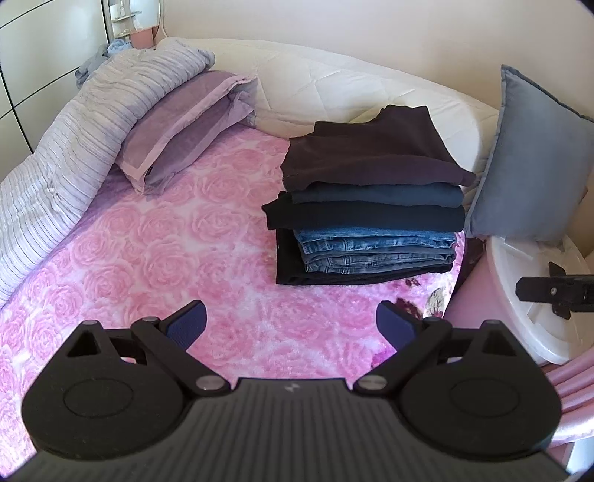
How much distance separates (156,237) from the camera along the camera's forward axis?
61.7cm

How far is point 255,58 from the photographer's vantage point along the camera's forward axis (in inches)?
29.66

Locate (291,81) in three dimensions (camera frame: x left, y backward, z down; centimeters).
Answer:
(1.7, -73.0, -48.7)

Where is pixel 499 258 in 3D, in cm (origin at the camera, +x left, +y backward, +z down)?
(-51.6, -56.9, 3.7)

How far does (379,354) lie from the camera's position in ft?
1.508

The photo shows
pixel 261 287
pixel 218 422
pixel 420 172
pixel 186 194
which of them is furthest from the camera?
pixel 186 194

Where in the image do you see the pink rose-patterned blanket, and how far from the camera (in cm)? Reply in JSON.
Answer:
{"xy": [178, 237], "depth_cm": 62.0}

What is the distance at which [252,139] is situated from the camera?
2.753ft

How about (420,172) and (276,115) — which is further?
(276,115)

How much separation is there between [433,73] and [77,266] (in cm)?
114.6

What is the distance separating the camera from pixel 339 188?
1.436ft

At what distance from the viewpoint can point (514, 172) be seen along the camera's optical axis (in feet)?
1.639

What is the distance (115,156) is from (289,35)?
730 millimetres

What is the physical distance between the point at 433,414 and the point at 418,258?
525 millimetres

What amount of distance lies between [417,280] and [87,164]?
33.38 inches

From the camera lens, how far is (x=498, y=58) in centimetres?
49.3

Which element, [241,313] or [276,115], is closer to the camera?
[241,313]

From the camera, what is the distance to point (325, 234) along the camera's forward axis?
47.9 centimetres
